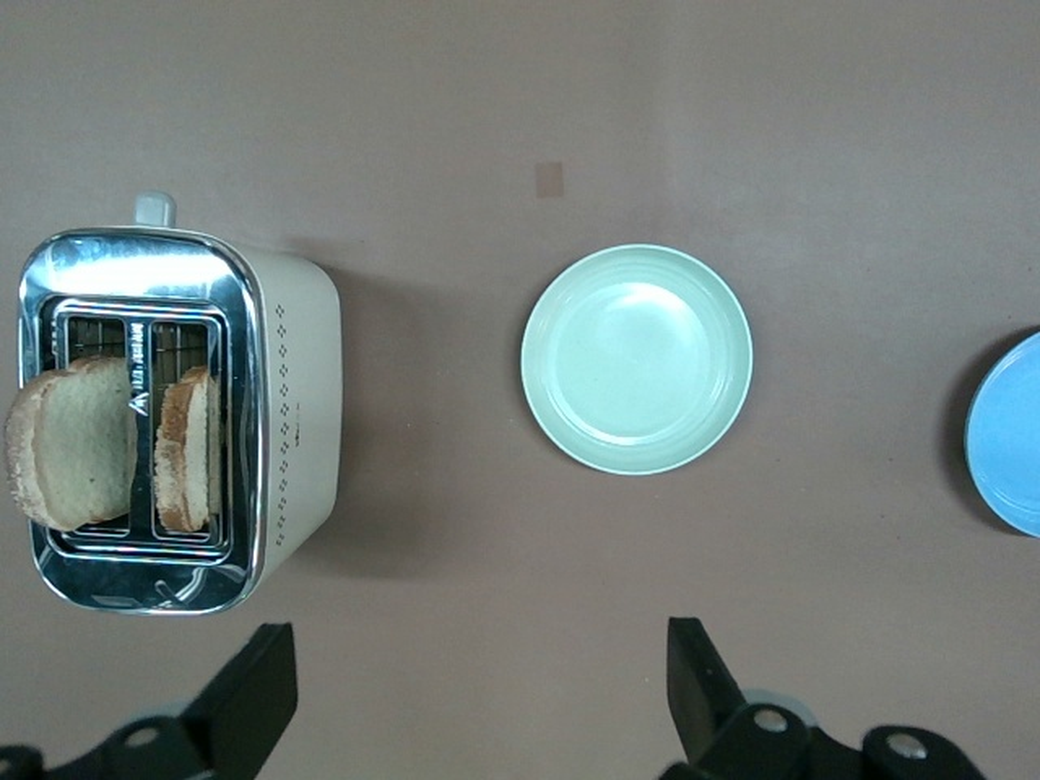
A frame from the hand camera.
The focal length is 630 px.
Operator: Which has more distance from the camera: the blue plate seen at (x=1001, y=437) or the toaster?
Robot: The blue plate is further.
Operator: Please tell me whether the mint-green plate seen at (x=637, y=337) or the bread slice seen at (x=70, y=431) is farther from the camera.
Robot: Probably the mint-green plate.
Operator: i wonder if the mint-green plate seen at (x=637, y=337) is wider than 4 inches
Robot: yes
